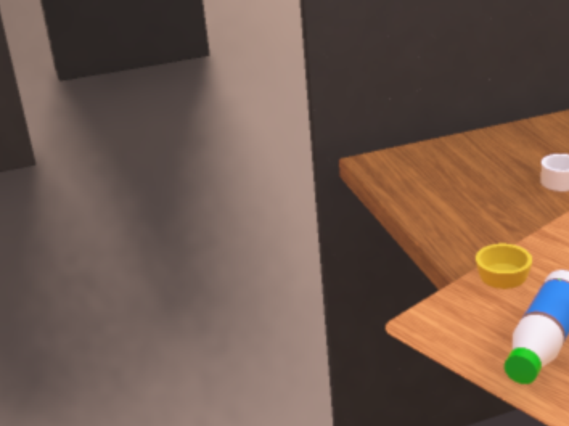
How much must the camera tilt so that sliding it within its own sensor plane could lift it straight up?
29 deg
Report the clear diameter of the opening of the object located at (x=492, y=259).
2 inches
